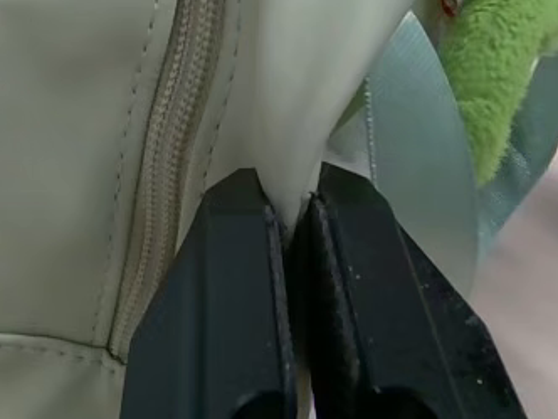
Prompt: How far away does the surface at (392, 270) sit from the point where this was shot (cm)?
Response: About 7.2 cm from the camera.

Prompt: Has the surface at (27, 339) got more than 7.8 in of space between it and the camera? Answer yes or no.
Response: No.

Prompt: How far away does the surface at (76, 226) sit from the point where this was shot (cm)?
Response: The depth is 11.3 cm.

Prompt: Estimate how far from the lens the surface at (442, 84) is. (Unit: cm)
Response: The depth is 11.9 cm.

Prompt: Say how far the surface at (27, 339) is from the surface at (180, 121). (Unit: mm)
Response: ~52 mm

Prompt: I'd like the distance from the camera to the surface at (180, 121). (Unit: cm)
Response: Roughly 10.5 cm.

